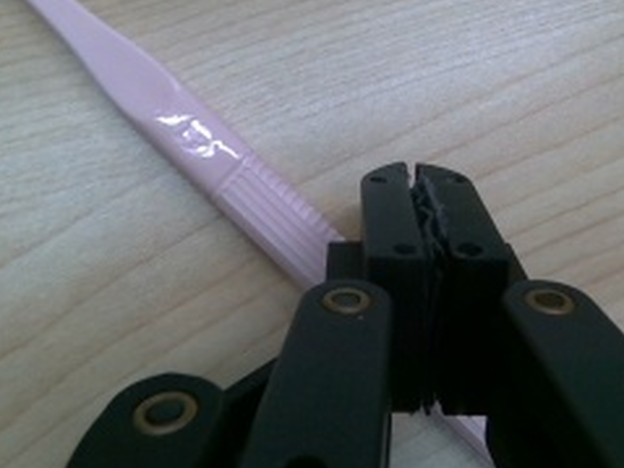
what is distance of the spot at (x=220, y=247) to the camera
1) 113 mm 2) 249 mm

1

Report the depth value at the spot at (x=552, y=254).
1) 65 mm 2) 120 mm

2

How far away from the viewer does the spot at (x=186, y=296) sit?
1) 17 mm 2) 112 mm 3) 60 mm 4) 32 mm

2

